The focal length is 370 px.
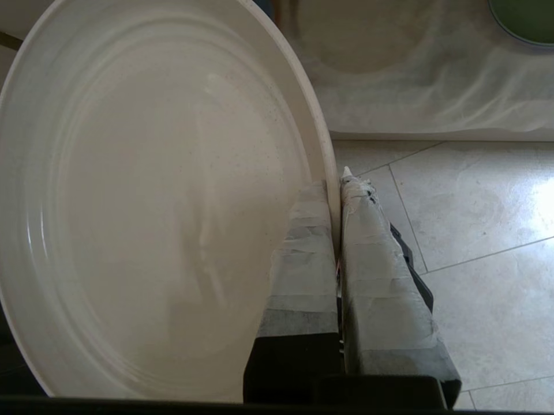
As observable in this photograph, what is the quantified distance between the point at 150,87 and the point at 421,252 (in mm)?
965

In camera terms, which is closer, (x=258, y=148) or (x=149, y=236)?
(x=258, y=148)

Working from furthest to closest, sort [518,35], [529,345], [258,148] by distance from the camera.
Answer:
[529,345], [518,35], [258,148]

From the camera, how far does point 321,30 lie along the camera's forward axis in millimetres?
646

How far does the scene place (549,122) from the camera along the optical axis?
2.046 ft

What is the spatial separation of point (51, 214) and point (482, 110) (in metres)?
0.639

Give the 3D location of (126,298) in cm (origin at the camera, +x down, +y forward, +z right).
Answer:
(4.8, 20.0, -7.9)

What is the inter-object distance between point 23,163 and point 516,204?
1.028 meters

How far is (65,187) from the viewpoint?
0.671 feet

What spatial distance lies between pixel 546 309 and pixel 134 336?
1026 mm

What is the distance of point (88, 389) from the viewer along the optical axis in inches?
7.39

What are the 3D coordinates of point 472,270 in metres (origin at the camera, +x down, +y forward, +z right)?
(0.169, 0.951, 0.524)

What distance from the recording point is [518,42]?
50.3 cm

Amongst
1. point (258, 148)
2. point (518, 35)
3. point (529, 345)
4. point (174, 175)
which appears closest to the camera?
point (258, 148)

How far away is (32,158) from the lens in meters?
0.201

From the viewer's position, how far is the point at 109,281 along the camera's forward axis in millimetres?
202

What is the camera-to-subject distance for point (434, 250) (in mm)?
996

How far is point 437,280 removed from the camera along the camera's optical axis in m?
0.988

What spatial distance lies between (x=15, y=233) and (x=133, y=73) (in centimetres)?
10.3

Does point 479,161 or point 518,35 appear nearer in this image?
point 518,35

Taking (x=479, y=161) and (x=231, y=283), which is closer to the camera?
(x=231, y=283)

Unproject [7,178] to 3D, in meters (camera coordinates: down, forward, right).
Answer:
(-0.014, 0.198, -0.136)

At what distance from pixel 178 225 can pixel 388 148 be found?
37.73 inches
